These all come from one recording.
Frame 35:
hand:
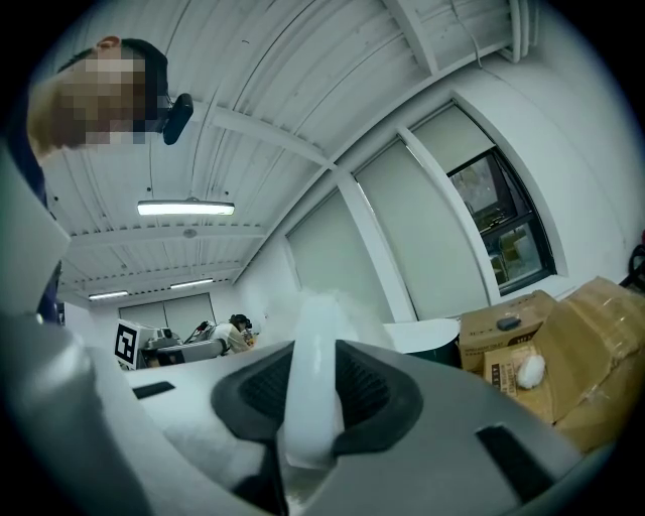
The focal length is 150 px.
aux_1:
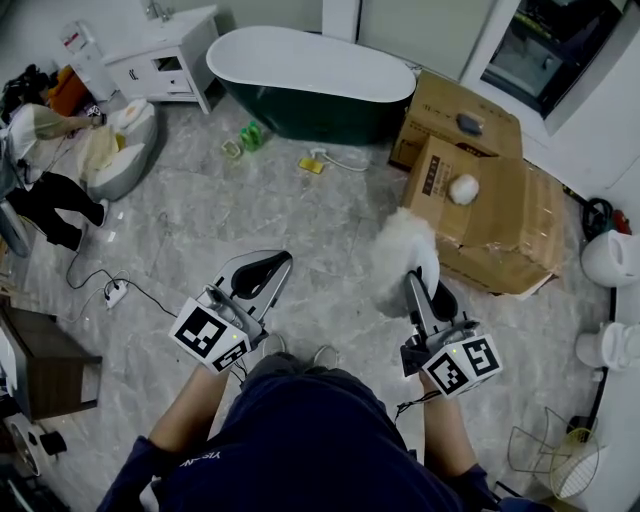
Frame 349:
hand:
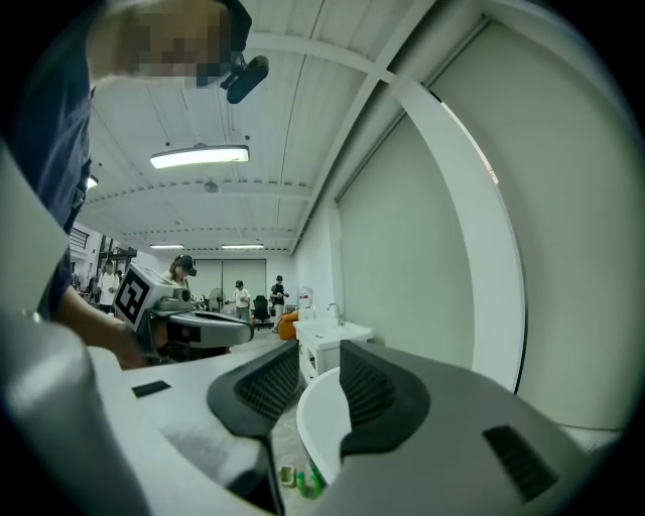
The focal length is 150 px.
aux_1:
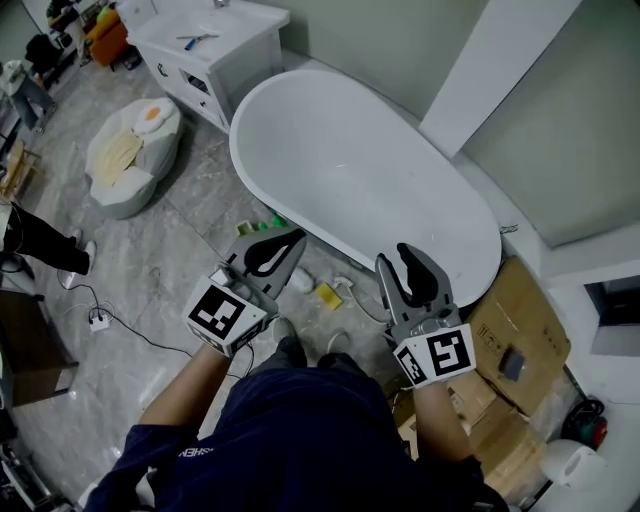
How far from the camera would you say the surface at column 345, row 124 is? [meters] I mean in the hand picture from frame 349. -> It's about 1.13 m away.
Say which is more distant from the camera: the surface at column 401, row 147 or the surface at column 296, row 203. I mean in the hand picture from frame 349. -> Farther: the surface at column 296, row 203
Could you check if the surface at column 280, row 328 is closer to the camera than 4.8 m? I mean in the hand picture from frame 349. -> yes
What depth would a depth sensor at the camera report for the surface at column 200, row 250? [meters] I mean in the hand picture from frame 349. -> Close to 3.93 m.
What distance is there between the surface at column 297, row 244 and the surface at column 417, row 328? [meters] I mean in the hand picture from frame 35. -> Close to 2.28 m.
